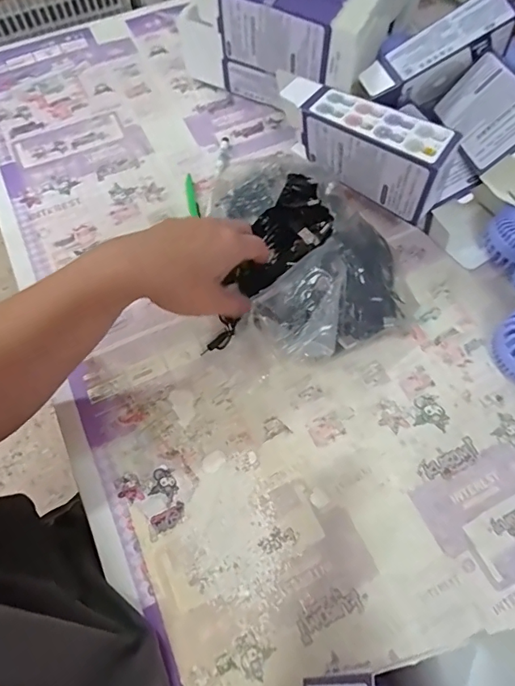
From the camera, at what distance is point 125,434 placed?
391 mm

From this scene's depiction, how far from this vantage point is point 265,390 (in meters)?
0.410

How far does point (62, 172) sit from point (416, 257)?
41.4cm

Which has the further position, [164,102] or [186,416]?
[164,102]

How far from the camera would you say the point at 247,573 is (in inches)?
13.67

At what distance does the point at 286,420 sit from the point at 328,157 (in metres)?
0.254

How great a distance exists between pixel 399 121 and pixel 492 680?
0.390 m

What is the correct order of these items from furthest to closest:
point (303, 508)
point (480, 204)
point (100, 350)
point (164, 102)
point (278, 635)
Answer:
1. point (164, 102)
2. point (480, 204)
3. point (100, 350)
4. point (303, 508)
5. point (278, 635)

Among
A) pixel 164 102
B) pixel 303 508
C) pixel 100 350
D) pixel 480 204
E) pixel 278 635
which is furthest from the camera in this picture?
pixel 164 102

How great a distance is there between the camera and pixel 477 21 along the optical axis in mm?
462

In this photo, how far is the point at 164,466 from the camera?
0.382 meters

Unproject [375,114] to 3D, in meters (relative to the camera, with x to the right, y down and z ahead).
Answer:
(0.104, -0.202, 0.396)

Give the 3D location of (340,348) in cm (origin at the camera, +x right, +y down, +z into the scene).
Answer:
(7.4, 0.5, 39.8)

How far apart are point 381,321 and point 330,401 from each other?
8.7 centimetres

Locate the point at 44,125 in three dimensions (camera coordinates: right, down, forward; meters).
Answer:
(-0.265, -0.270, 0.558)

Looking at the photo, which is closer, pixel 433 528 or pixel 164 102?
pixel 433 528

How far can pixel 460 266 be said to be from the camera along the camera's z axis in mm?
469

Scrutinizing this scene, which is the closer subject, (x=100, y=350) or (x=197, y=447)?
(x=197, y=447)

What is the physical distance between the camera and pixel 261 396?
1.337ft

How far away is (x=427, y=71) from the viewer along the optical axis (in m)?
0.478

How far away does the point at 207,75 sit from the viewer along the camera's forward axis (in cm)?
59.3

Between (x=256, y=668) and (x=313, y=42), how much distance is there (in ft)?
1.879

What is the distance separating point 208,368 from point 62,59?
0.504 metres
